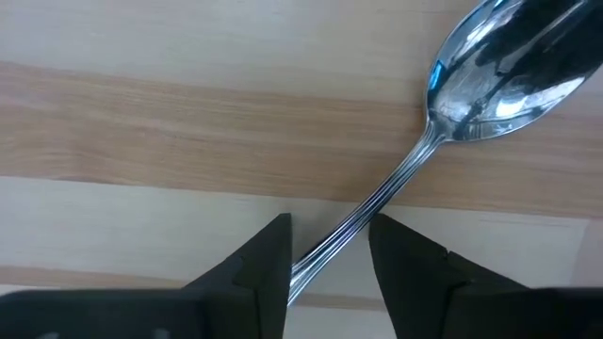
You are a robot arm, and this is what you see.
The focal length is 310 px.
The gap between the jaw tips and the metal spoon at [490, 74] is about 2.8 in.
